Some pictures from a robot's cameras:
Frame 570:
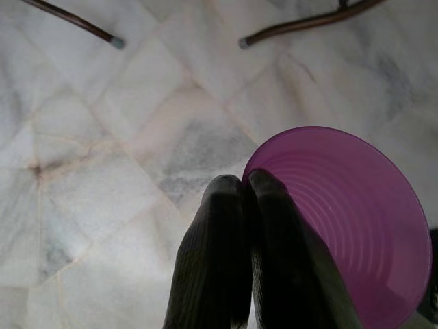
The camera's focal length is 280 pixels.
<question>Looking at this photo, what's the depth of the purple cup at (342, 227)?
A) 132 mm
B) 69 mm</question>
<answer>A) 132 mm</answer>
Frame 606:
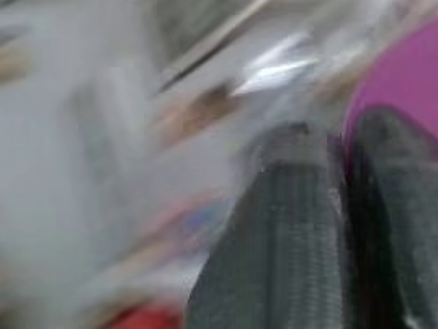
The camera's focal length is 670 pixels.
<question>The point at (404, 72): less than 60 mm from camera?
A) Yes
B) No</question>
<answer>B) No</answer>
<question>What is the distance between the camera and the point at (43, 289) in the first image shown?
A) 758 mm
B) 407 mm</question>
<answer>A) 758 mm</answer>
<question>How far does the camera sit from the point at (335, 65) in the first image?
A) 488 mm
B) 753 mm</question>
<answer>B) 753 mm</answer>
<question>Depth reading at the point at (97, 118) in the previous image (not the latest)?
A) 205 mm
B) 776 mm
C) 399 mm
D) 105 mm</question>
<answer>B) 776 mm</answer>
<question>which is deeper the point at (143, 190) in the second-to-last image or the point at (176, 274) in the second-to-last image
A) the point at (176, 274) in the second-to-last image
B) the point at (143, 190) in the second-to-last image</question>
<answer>B) the point at (143, 190) in the second-to-last image</answer>
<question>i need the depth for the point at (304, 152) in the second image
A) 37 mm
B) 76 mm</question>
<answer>B) 76 mm</answer>
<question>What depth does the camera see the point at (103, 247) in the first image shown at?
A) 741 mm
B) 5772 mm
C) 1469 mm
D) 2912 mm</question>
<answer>A) 741 mm</answer>
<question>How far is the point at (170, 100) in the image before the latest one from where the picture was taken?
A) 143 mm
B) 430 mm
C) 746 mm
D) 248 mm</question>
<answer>C) 746 mm</answer>
